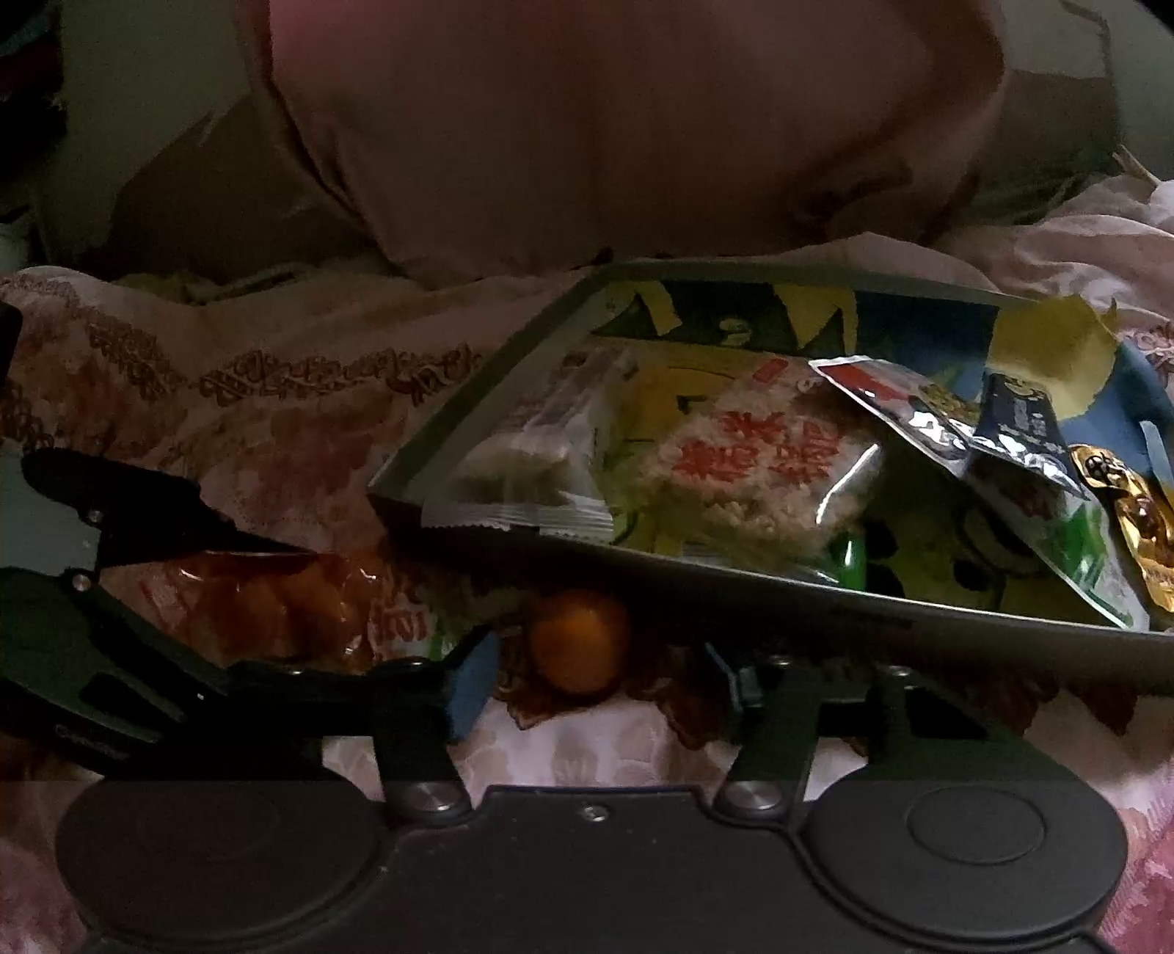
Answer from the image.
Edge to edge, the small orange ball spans 34 mm.
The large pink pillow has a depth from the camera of 483 mm.
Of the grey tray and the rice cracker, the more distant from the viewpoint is the rice cracker.
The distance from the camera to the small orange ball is 157 mm.
